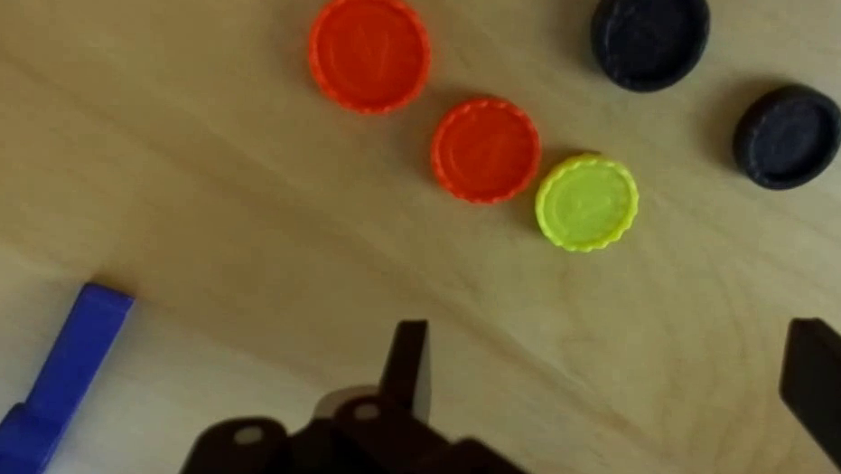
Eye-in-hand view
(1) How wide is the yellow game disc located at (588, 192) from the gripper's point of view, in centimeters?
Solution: 3.2 cm.
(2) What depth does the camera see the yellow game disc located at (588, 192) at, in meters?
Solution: 0.204 m.
